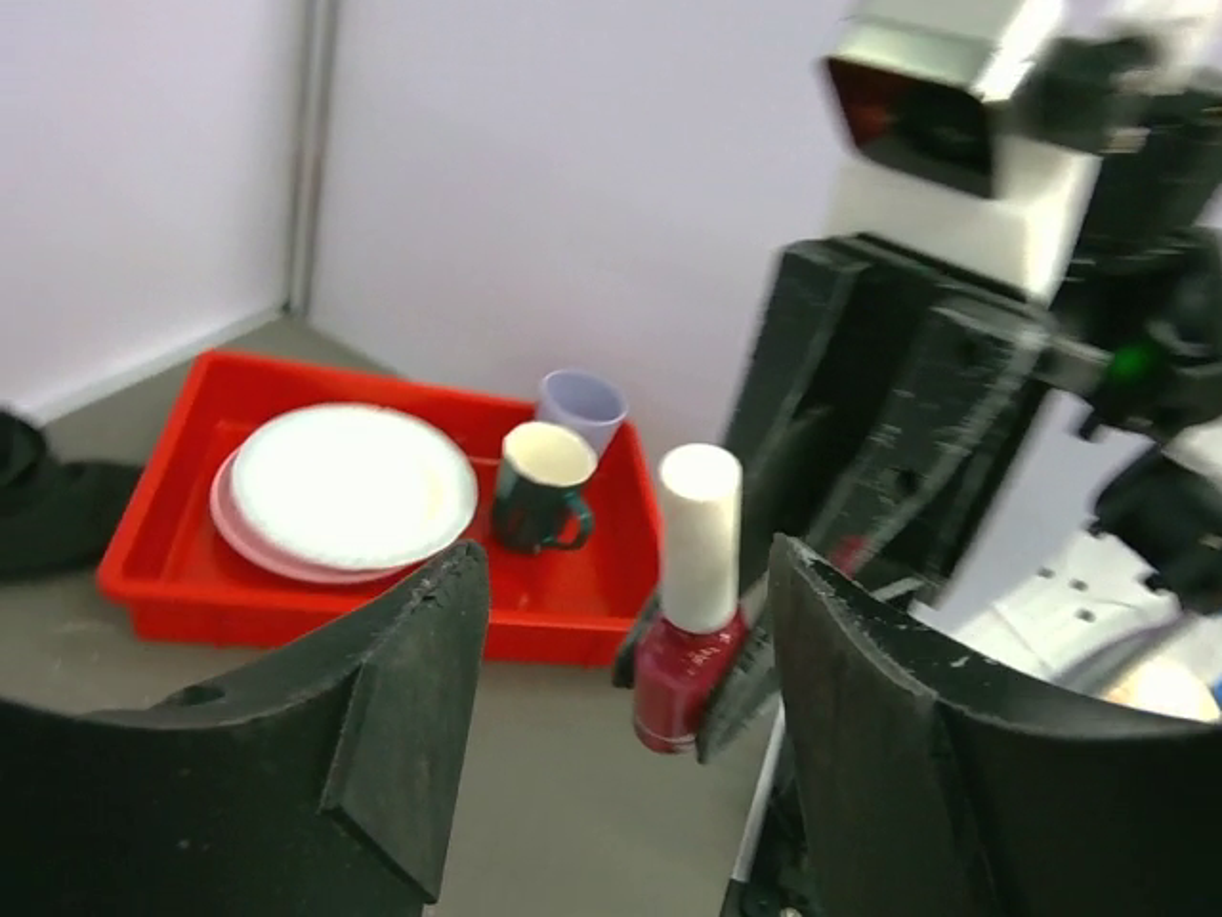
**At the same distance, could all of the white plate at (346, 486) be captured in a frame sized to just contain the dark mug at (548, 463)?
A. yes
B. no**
B.

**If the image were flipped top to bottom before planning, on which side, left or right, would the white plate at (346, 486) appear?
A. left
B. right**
A.

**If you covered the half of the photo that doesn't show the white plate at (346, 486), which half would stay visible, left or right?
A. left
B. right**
A.

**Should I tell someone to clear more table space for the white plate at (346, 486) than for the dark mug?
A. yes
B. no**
A.

